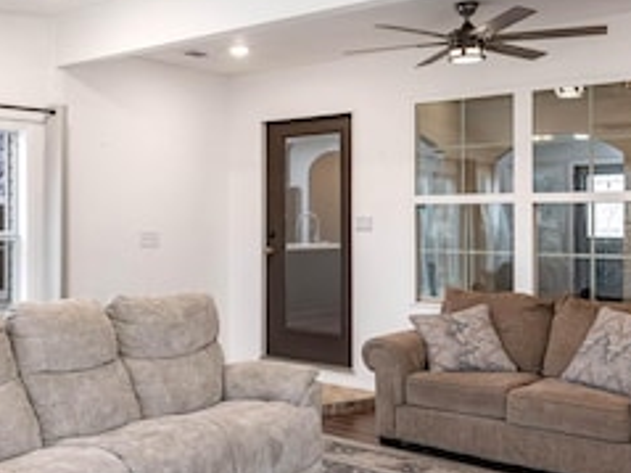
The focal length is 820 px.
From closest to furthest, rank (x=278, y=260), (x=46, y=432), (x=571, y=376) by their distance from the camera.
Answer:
(x=46, y=432), (x=571, y=376), (x=278, y=260)

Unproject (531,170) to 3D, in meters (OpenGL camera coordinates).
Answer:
(1.38, 0.45, -6.02)

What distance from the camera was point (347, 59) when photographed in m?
6.65

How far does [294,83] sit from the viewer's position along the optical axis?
693cm

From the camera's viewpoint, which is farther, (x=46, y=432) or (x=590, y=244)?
(x=590, y=244)

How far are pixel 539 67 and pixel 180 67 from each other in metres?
2.62

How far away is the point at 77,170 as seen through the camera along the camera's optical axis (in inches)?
221

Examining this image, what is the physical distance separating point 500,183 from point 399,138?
2.62ft

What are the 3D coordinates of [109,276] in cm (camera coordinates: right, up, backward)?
(-151, -29, -588)

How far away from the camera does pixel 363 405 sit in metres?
6.26

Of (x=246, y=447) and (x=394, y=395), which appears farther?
(x=394, y=395)

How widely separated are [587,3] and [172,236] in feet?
10.6

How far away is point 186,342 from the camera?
412cm

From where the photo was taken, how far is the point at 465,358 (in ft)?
17.6

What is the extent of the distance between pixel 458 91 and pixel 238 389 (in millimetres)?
3049

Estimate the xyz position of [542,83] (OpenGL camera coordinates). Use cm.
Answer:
(143, 101, -594)

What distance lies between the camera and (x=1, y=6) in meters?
4.80

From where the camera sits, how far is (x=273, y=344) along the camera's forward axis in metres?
7.09

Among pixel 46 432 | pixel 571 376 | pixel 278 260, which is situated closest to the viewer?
pixel 46 432

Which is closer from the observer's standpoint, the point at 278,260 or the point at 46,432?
the point at 46,432

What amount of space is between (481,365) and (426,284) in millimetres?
1177

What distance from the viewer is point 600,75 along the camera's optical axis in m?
5.73

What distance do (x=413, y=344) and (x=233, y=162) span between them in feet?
8.56
